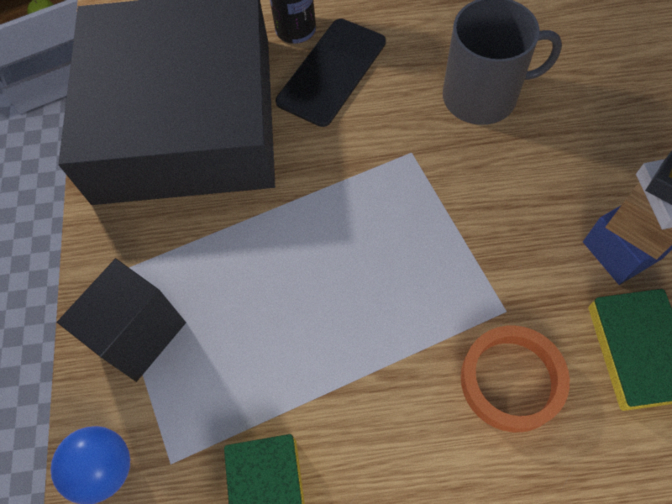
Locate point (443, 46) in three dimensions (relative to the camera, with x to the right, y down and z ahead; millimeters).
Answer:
(135, -259, 794)

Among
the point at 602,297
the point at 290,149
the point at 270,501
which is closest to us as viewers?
the point at 270,501

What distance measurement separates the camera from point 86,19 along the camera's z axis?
2.376 feet

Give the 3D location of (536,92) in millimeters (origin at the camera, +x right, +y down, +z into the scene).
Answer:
(241, -191, 758)

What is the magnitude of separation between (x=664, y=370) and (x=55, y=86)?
150.3 centimetres

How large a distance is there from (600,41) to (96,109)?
0.61m

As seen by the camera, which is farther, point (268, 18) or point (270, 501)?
point (268, 18)

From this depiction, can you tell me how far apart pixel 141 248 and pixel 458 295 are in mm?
347

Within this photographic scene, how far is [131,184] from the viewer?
68.6cm

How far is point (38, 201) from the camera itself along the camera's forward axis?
1498mm

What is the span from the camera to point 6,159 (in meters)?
1.55

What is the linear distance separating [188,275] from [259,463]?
8.63 inches

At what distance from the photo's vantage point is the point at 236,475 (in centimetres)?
55.7

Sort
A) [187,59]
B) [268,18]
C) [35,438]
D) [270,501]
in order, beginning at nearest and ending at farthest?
1. [270,501]
2. [187,59]
3. [268,18]
4. [35,438]

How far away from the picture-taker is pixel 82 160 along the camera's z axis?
25.29 inches

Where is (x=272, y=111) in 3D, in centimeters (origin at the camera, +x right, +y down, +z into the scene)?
(-7.7, -17.1, 76.4)

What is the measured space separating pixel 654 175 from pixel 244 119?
15.46 inches

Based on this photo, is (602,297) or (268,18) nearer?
(602,297)

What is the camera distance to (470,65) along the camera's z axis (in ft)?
2.18

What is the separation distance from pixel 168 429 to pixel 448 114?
469 millimetres

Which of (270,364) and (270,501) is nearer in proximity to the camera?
(270,501)

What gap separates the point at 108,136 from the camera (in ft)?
2.14

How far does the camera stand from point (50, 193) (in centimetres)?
150.5
